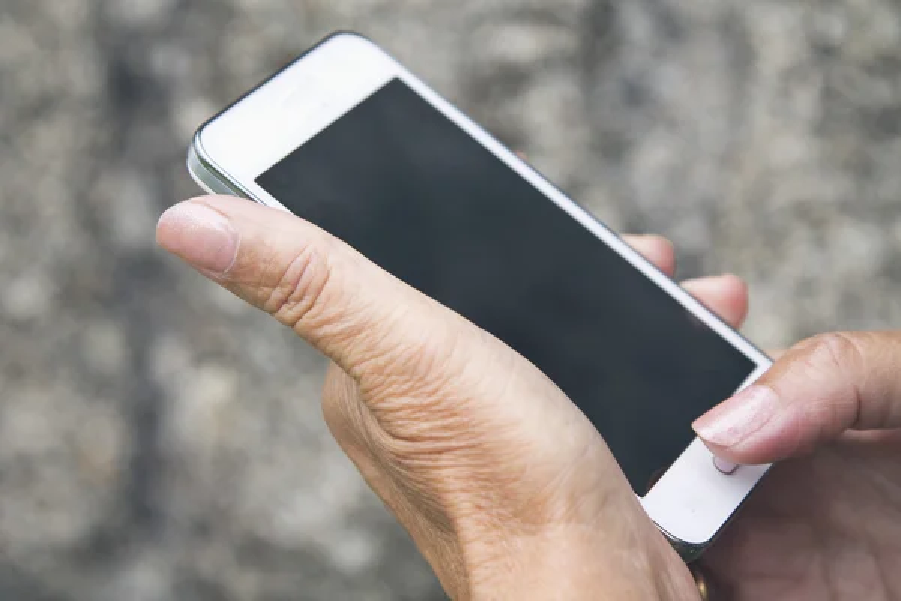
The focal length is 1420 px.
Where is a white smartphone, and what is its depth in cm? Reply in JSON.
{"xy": [494, 259], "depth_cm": 26.7}
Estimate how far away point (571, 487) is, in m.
0.23
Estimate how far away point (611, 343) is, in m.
0.27
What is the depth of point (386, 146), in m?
0.27
